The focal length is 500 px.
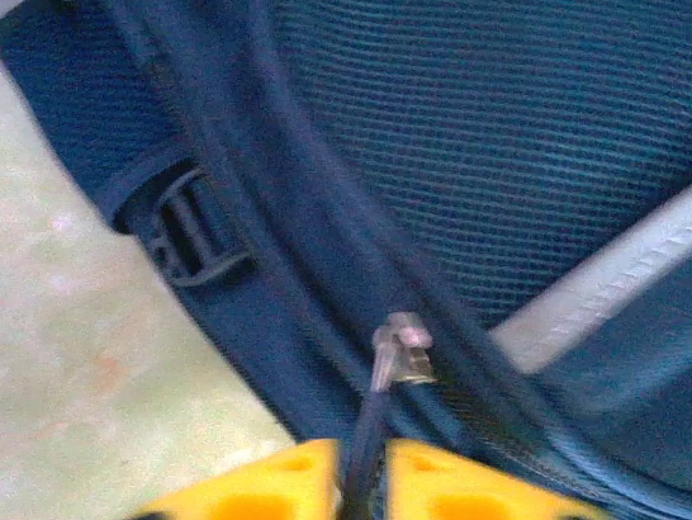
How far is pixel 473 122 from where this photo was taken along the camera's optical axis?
10.7 cm

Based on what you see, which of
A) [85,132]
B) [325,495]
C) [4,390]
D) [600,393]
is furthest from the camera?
[4,390]

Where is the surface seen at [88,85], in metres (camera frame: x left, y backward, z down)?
(0.078, -0.153, -0.053)

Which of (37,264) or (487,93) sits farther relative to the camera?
(37,264)

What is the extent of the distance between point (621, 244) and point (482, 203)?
3.3 cm

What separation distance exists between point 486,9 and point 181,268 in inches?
4.21

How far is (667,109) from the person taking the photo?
115 millimetres

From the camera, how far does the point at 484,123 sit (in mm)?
107

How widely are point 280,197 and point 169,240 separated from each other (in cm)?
5.3

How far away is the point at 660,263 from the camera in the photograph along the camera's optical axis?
0.104 m

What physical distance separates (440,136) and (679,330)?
6.5 centimetres

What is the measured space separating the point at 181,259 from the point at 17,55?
8.4cm

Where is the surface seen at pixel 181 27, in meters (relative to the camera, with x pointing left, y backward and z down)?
(0.042, -0.130, -0.060)

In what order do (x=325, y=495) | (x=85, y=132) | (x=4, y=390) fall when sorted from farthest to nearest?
(x=4, y=390), (x=85, y=132), (x=325, y=495)

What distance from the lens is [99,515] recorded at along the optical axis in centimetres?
16.9

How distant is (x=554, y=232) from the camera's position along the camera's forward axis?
10.3 cm

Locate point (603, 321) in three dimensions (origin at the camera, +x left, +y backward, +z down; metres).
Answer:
(-0.053, -0.101, 0.013)

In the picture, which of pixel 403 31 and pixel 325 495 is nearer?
pixel 325 495

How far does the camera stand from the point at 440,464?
7.7 centimetres

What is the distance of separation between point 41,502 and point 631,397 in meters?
0.185

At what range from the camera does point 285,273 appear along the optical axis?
0.117 m

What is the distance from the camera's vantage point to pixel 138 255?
0.190m

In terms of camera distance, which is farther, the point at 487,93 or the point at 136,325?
the point at 136,325
